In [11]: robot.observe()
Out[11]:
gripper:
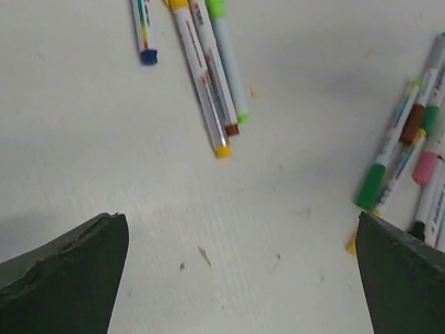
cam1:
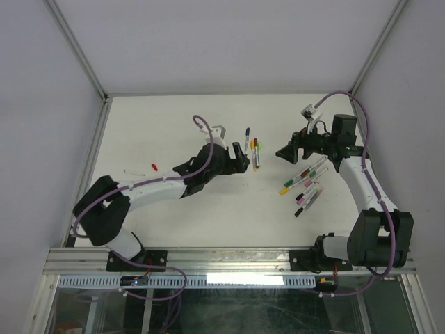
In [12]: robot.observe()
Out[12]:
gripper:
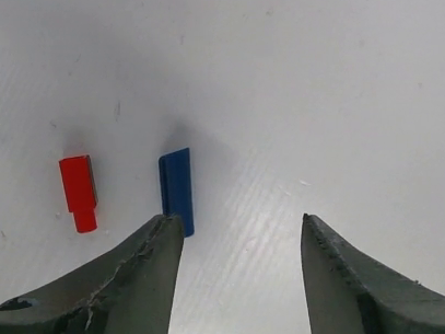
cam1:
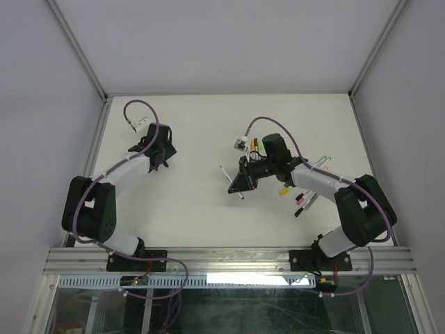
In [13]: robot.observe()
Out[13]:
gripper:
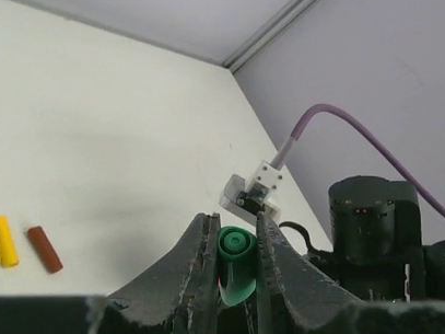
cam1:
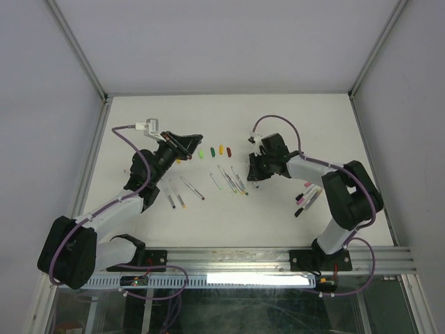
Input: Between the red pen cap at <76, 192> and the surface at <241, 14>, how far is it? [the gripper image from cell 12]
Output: About 111 mm.
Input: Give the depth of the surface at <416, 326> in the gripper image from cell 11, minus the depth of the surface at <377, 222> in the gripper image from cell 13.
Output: -219 mm.
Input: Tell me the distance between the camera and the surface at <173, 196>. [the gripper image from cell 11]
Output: About 266 mm.
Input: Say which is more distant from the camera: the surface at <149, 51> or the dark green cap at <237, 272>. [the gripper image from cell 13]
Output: The surface at <149, 51>.
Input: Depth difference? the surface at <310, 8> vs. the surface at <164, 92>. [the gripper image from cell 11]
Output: About 72 mm.
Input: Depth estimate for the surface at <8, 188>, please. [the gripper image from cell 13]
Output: About 379 mm.
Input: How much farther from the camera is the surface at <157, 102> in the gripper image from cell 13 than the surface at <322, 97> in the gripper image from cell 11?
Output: 300 mm.
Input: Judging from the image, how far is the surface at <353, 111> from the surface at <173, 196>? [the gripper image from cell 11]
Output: About 175 mm.
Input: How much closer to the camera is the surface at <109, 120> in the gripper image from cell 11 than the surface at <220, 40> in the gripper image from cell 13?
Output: 614 mm.
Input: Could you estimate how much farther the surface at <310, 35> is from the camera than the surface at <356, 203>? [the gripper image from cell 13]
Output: About 544 mm.
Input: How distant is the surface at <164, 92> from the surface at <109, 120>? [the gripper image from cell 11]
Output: About 40 mm.
